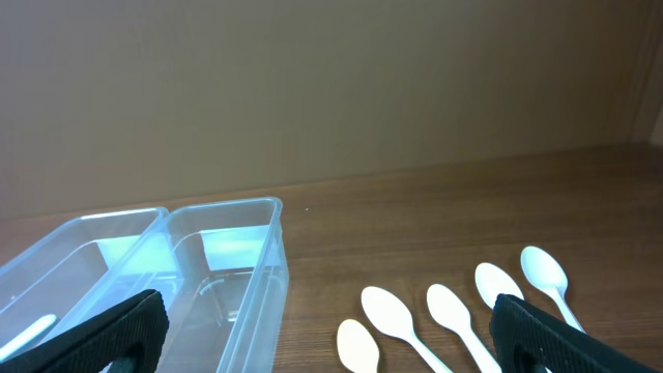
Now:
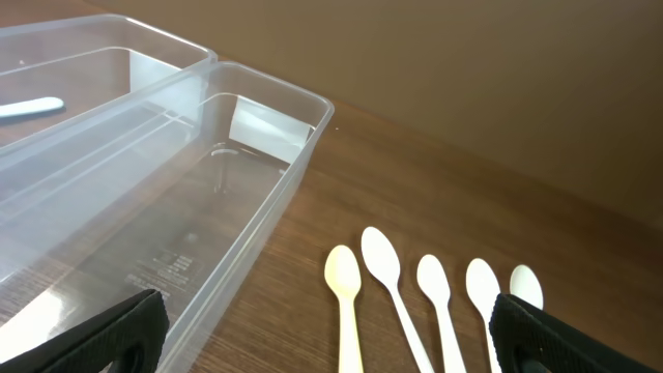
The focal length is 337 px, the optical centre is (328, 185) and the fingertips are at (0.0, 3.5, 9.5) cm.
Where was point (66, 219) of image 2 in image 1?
out of view
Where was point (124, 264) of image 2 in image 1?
out of view
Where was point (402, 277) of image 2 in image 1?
[417, 320]
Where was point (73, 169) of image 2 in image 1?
out of view
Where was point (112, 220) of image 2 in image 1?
out of view
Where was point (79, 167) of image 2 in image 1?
out of view
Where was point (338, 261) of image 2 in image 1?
[347, 338]
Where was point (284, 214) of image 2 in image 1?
[284, 317]
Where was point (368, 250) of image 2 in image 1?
[370, 311]
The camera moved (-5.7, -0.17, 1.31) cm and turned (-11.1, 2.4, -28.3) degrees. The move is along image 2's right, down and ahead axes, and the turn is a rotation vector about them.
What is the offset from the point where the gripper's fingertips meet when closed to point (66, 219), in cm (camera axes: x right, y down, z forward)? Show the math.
Match in image 1: out of view, so can't triangulate
Depth by eye ≈ 25.4 cm
Right of the camera ≈ -20.0 cm
Down from the camera ≈ 2.6 cm
Offset = (right, down, depth) - fingertips = (-20.0, 2.6, 25.4) - (0.0, 3.5, 9.5) = (-20.0, -0.9, 15.9) cm
If I closed now, would that point be between the fingertips? no
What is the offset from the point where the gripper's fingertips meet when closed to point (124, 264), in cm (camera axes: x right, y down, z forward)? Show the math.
Match in image 1: out of view, so can't triangulate
Depth by eye ≈ 25.1 cm
Right of the camera ≈ -15.3 cm
Down from the camera ≈ 6.0 cm
Offset = (right, down, depth) - fingertips = (-15.3, 6.0, 25.1) - (0.0, 3.5, 9.5) = (-15.3, 2.5, 15.6) cm
If I closed now, would that point be between the fingertips? no
